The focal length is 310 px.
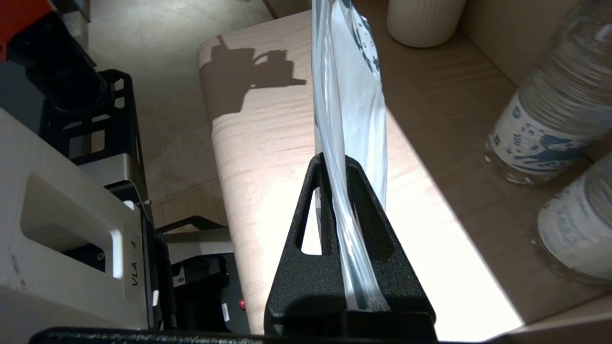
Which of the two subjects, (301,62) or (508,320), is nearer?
(508,320)

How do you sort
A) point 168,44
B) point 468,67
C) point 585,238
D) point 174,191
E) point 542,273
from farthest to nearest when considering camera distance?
point 168,44 → point 174,191 → point 468,67 → point 542,273 → point 585,238

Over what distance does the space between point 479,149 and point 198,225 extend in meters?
0.777

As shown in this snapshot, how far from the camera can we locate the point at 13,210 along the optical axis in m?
0.226

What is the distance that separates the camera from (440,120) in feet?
1.122

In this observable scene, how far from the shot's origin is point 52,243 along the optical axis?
1.228 ft

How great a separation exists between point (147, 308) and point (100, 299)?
3.68 inches

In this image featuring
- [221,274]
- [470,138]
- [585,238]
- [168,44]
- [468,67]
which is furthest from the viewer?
[168,44]

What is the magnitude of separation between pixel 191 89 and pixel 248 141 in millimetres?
1329

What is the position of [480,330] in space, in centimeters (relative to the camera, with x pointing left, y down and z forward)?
(-13.3, 12.2, 23.4)

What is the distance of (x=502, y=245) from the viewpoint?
0.870ft

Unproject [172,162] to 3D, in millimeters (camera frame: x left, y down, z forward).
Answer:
(574, -40, 1305)

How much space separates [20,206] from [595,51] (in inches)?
16.11

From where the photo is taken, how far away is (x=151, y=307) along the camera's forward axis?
0.378 meters

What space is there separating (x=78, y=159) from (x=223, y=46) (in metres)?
0.292

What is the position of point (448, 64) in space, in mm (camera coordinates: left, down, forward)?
(-177, -135, 386)

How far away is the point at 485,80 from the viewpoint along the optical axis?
367 mm

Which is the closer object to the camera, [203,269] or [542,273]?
[542,273]

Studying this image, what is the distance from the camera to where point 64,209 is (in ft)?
1.011

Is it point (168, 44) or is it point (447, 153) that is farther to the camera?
point (168, 44)

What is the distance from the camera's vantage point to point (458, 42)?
1.331 feet

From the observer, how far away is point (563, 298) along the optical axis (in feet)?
0.785

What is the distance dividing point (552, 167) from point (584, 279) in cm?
9.0
